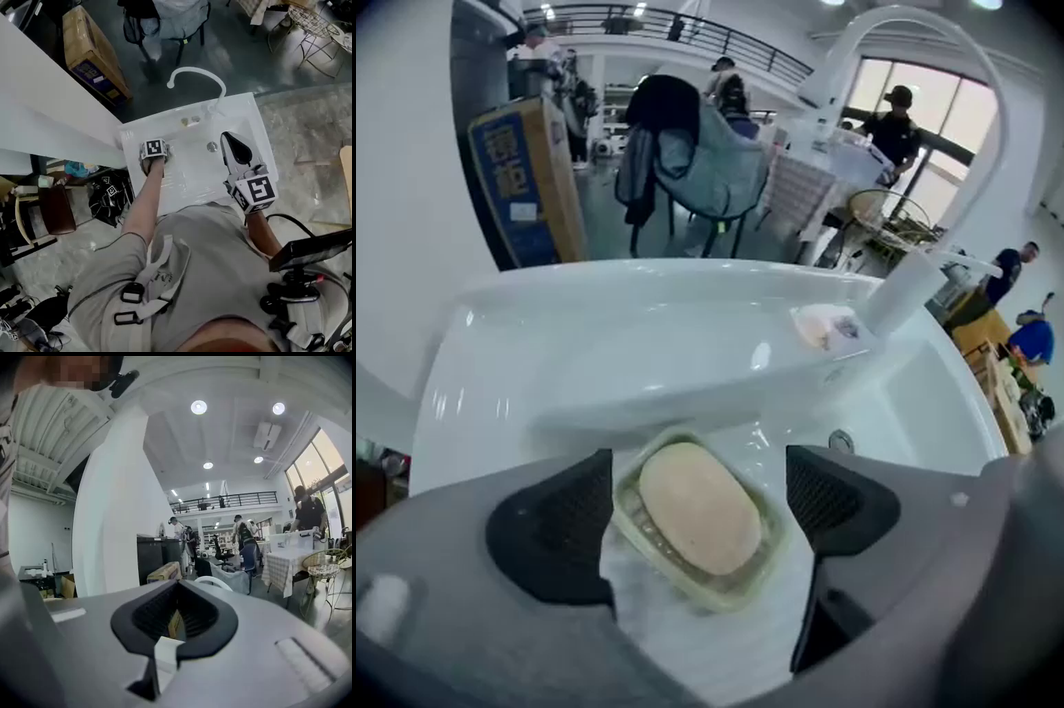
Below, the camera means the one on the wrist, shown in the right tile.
camera depth of point (801, 234)	117 cm.
distance from camera to point (599, 258)	98 cm.
measured depth of point (659, 180)	53 cm.
greater camera distance (point (717, 255), point (833, 429))	Point (717, 255).
point (702, 198) distance to camera	62 cm.
point (596, 229) camera range	115 cm.
